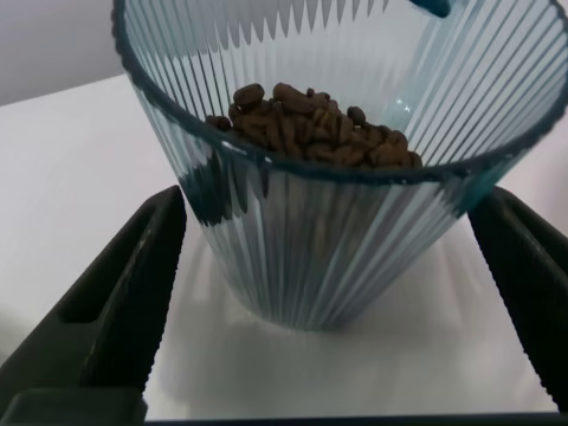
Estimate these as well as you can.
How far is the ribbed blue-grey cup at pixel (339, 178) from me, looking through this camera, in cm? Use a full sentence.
Seen from the camera, the ribbed blue-grey cup at pixel (339, 178) lies at a depth of 5.2 cm.
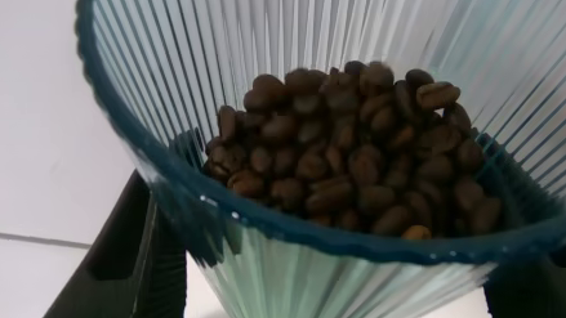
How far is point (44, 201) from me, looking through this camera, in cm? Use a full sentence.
Seen from the camera, point (44, 201) lies at a depth of 34.7 cm.
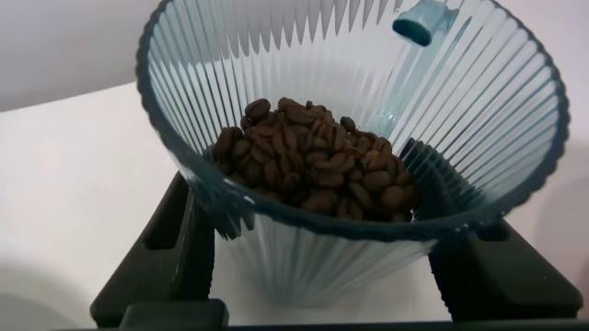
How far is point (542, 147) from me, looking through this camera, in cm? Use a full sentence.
Seen from the camera, point (542, 147) lies at a depth of 6.8 cm.
